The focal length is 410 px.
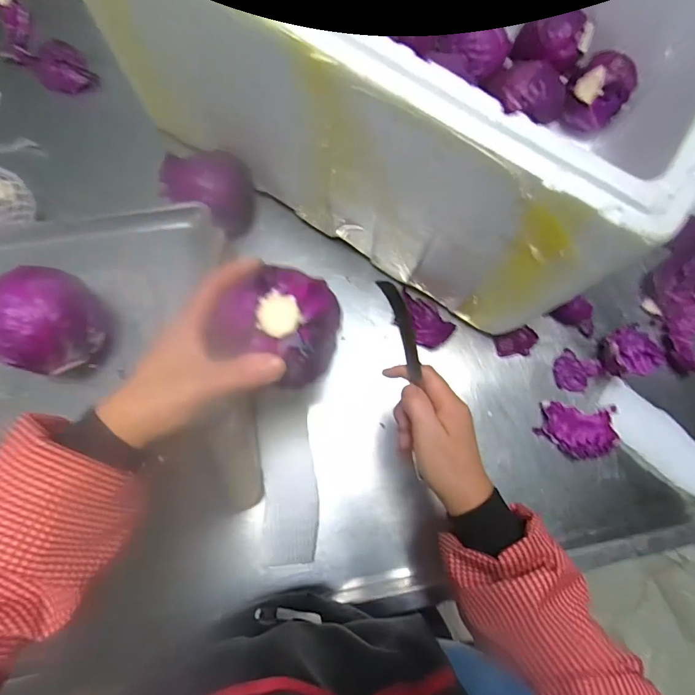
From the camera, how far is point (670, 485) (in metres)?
0.494

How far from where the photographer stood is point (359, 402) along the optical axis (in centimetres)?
53.0

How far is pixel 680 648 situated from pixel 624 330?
3.088 feet

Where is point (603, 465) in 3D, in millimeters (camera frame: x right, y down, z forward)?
(309, 142, 498)

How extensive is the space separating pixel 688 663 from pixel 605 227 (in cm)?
122.3

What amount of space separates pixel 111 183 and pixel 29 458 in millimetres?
576

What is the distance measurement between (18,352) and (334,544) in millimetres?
378

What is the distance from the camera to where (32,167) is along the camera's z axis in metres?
0.606

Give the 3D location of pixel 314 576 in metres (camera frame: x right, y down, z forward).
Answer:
(-0.038, 0.266, 0.480)

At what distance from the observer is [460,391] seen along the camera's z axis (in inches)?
21.09

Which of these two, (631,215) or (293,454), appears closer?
(631,215)

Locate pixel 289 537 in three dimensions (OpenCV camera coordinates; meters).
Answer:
(-0.068, 0.224, 0.487)

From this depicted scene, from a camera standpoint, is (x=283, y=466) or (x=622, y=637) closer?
(x=283, y=466)

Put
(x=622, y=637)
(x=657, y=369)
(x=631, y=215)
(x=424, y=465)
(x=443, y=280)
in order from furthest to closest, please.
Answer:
(x=622, y=637) → (x=657, y=369) → (x=443, y=280) → (x=424, y=465) → (x=631, y=215)

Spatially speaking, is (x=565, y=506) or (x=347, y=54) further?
(x=565, y=506)

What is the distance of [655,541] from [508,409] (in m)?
0.198

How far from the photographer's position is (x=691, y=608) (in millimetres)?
941

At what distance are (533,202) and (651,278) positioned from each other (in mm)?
380

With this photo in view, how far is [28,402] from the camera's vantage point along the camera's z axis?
417 mm

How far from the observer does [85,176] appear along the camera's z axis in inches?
25.39

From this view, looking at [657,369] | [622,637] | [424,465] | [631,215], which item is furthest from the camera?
[622,637]

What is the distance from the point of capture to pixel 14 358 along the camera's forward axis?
35.8cm

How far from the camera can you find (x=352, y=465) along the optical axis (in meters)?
0.512
